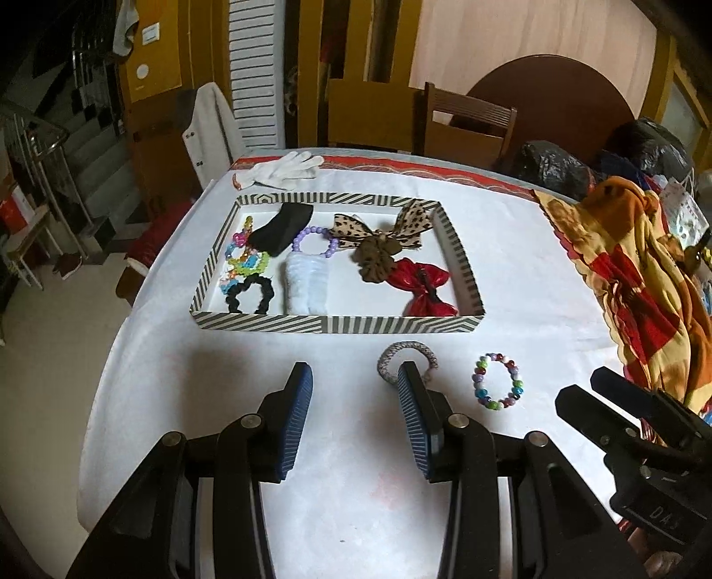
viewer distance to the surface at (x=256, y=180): 18.3 in
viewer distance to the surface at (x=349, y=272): 13.9 in
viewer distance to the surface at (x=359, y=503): 7.6 in
